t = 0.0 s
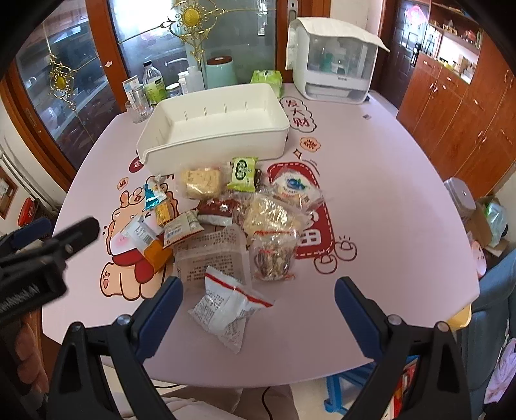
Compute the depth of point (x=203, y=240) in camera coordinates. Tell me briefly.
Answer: Estimated at 10.5 inches.
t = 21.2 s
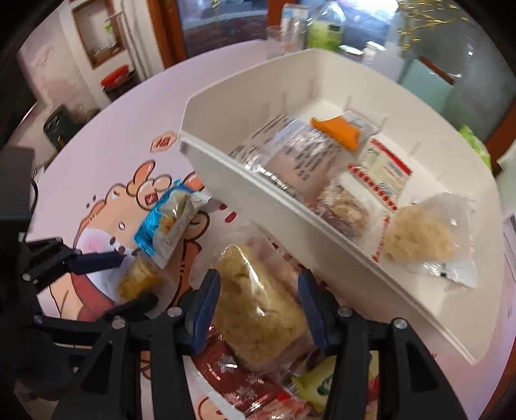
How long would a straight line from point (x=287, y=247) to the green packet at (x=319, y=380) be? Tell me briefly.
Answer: ~4.0 inches
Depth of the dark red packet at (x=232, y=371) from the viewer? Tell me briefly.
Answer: Approximately 4.2 inches.
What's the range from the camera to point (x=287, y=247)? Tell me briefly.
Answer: 5.8 inches, roughly.
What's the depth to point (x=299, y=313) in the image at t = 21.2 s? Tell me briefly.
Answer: Roughly 4.5 inches from the viewpoint.
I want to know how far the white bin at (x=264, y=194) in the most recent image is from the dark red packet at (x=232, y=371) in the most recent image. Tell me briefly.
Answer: ~4.7 inches
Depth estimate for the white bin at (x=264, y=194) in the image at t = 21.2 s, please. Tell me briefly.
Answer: I'd estimate 3.7 inches.
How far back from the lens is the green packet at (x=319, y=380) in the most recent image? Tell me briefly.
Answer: Roughly 3.7 inches from the viewpoint.
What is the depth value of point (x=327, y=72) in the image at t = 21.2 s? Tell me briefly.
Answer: I'd estimate 8.0 inches.
